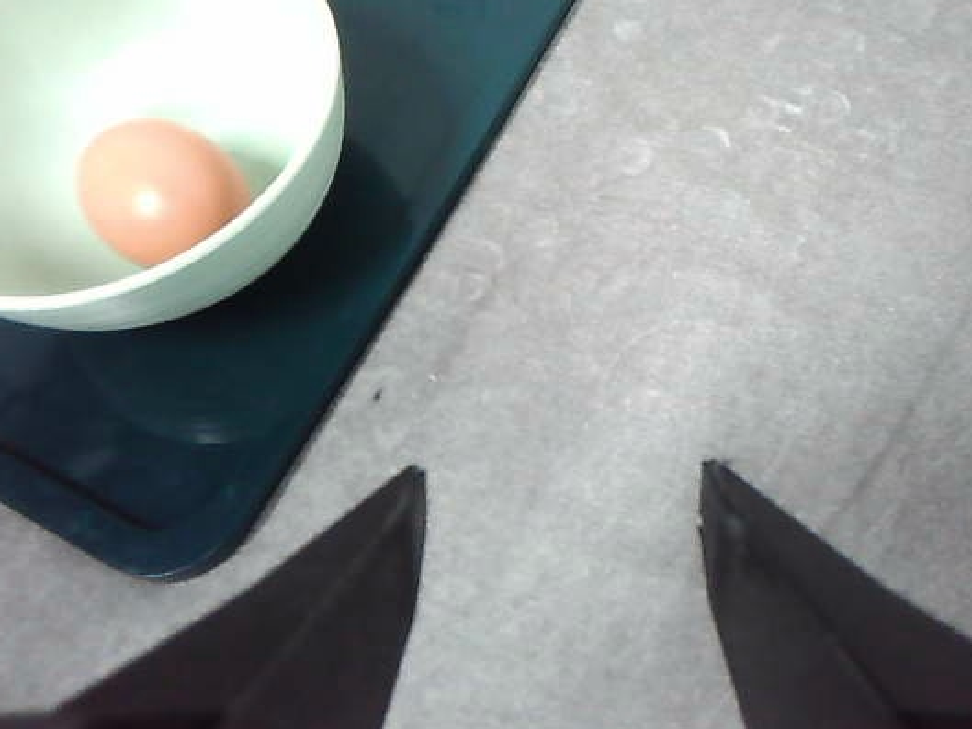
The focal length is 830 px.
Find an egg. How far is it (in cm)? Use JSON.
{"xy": [162, 188], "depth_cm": 23.4}
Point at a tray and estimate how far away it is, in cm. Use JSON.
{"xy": [146, 441], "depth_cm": 24.5}
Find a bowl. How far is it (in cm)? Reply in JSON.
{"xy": [186, 22], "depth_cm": 26.8}
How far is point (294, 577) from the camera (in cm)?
9.0
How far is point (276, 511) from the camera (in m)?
0.237
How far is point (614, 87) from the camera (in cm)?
29.7
